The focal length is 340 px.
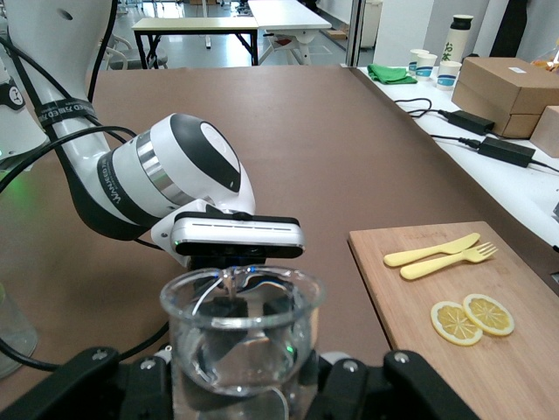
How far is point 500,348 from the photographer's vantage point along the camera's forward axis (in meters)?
0.380

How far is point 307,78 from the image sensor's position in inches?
49.27

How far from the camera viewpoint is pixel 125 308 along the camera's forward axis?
0.436 m

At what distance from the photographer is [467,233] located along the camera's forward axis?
536 millimetres

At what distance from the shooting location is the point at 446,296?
0.435 m

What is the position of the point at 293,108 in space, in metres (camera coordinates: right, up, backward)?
(0.032, 0.302, -0.998)

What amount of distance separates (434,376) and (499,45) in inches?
117.29

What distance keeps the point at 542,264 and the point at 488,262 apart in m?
0.088

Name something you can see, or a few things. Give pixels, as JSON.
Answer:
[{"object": "glass", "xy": [240, 336]}]

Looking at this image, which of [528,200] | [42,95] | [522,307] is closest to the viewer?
[42,95]

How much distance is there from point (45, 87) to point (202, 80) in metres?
0.961

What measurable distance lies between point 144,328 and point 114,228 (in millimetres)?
157

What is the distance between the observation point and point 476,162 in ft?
2.531

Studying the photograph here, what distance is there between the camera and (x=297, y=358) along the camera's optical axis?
0.107 m

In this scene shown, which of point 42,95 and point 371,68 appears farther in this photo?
point 371,68

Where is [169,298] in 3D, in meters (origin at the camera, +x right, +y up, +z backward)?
(-0.041, -0.032, -0.123)

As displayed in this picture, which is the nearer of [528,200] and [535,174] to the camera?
[528,200]

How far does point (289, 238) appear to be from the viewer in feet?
0.821
